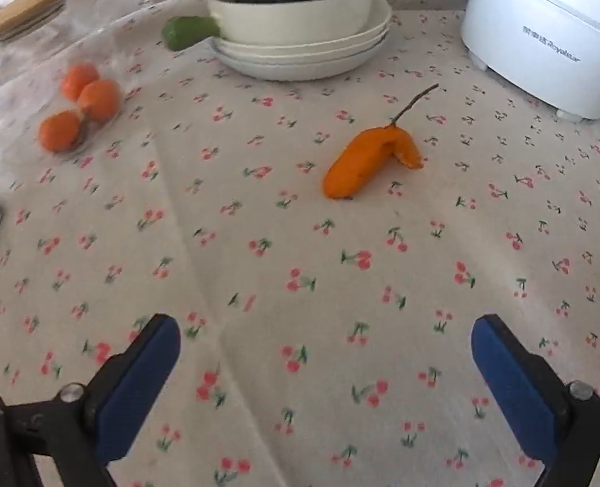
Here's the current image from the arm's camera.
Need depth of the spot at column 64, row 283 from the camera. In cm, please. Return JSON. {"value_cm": 17.7}
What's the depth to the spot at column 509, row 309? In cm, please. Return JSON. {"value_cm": 17.7}
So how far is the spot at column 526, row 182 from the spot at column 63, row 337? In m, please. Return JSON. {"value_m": 0.330}
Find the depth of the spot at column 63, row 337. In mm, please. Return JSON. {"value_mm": 160}
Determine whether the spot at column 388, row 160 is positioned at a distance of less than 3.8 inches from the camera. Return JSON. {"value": false}
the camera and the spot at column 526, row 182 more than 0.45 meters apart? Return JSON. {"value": false}
